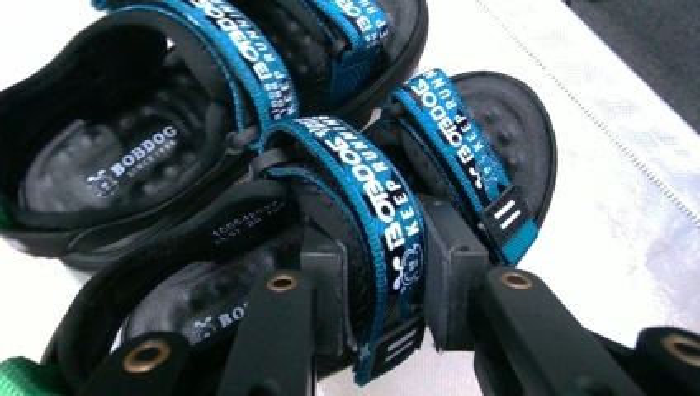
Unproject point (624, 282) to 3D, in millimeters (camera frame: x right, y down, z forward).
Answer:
(121, 38, 157)

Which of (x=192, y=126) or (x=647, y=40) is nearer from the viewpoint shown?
(x=192, y=126)

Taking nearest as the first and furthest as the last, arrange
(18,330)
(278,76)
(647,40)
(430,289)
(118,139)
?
(430,289) < (278,76) < (118,139) < (18,330) < (647,40)

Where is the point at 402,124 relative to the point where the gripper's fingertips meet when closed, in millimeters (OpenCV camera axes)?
(5, -26, -17)

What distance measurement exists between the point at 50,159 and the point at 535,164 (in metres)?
0.167

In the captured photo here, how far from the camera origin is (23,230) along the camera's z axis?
0.105 m

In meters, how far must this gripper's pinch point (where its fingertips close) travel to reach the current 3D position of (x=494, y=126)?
0.054

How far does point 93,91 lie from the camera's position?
12.6 cm

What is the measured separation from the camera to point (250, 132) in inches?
3.36

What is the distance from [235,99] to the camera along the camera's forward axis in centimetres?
9.1

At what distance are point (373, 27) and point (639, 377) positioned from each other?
0.381ft

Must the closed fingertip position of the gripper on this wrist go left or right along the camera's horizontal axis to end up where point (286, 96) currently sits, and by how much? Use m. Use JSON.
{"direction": "left", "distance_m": 0.025}

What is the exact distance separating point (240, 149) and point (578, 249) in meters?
0.152

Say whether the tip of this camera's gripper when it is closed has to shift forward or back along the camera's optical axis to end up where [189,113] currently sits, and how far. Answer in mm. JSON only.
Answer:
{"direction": "forward", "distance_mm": 32}

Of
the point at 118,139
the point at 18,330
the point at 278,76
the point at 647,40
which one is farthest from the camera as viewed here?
the point at 647,40

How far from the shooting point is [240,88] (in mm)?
98

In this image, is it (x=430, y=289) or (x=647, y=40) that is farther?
(x=647, y=40)

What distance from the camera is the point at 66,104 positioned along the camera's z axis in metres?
0.121

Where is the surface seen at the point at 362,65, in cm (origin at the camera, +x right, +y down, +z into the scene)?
(0.5, -5.1, 13.7)

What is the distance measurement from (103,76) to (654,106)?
9.09 inches

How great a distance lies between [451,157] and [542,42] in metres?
0.124

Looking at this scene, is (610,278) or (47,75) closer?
(47,75)

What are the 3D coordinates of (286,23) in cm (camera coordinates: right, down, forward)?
(-2.3, -6.3, 12.9)

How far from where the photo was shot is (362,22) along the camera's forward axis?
0.398 ft

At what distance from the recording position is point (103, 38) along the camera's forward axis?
112 mm

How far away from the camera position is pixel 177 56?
14.4 centimetres

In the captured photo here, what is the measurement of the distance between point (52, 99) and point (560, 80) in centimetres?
20.6
